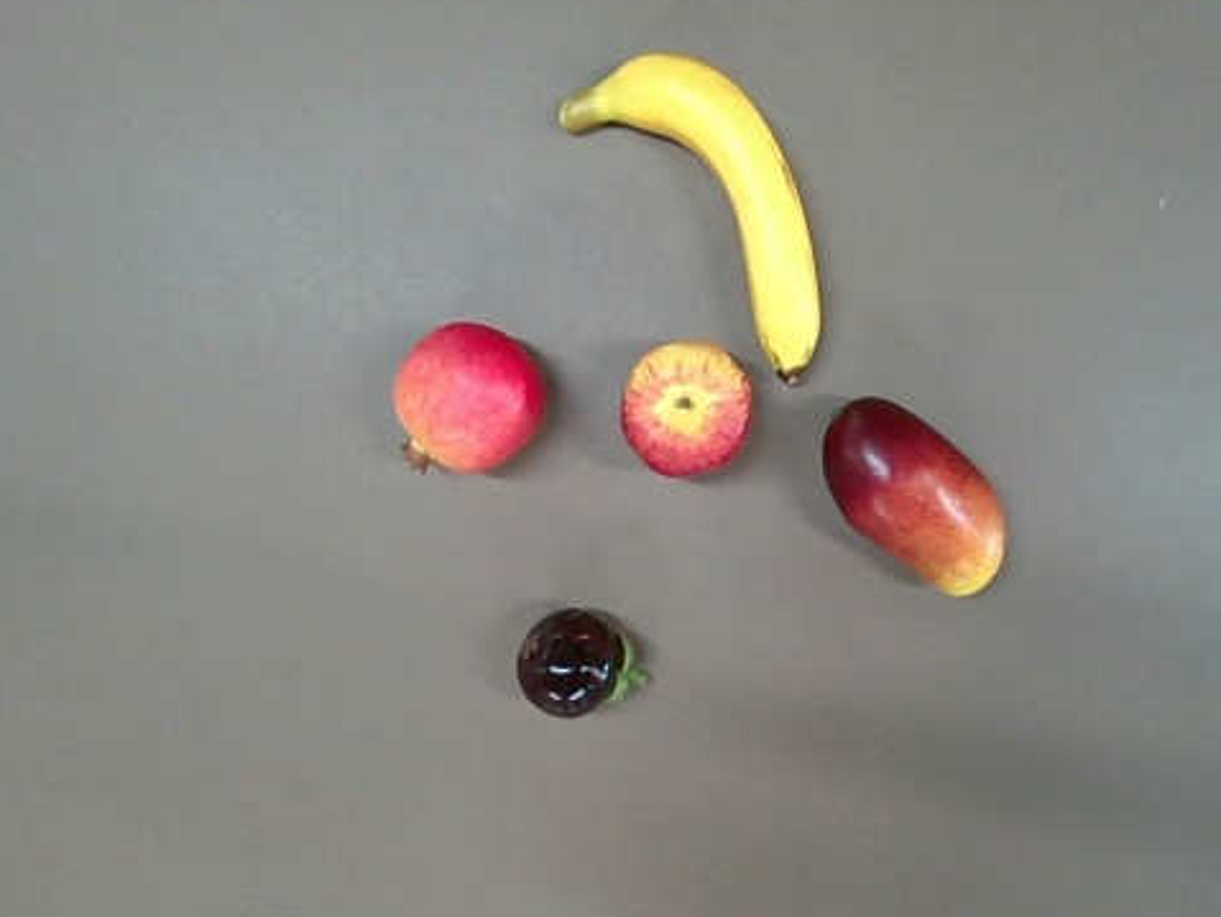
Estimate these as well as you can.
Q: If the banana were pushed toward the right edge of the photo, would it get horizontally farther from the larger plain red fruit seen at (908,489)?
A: No.
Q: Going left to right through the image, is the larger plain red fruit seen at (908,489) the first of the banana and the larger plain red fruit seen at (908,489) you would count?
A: No.
